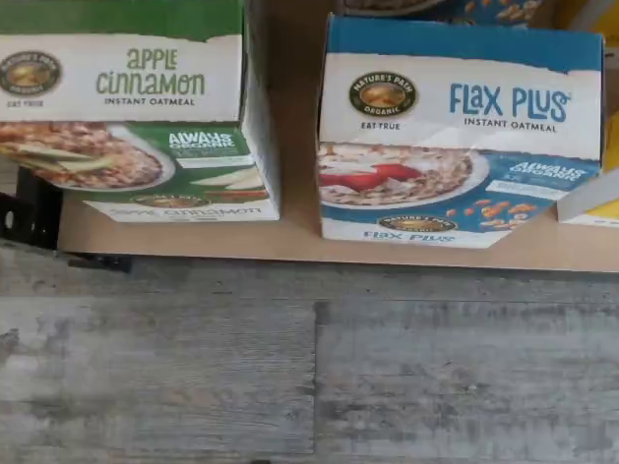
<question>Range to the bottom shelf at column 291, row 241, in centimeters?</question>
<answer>45.9 centimeters.</answer>
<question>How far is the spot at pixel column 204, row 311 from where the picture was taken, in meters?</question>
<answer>0.534 meters.</answer>
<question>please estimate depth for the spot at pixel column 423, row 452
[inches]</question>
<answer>19.9 inches.</answer>
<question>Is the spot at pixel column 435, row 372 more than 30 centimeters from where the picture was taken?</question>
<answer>Yep.</answer>
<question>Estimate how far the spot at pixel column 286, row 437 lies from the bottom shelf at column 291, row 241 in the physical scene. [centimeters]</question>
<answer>18.0 centimeters.</answer>
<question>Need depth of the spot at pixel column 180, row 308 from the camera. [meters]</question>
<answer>0.536 meters.</answer>
